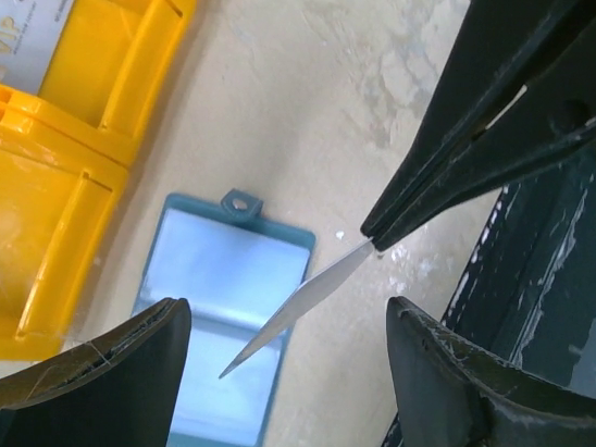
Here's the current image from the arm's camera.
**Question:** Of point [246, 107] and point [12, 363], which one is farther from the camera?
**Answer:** Point [246, 107]

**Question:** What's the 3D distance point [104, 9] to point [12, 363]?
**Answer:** Roughly 238 millimetres

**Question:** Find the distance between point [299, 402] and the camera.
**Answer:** Roughly 315 millimetres

